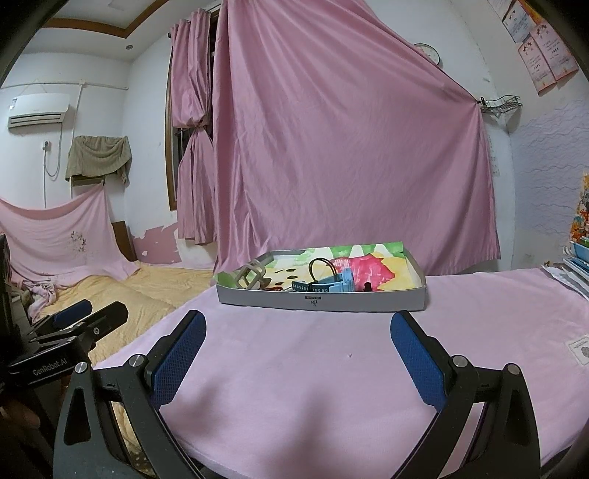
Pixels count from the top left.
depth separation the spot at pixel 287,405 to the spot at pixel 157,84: 1355 mm
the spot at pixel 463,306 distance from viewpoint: 261 mm
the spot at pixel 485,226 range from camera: 883 mm
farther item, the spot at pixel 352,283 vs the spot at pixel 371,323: The spot at pixel 352,283
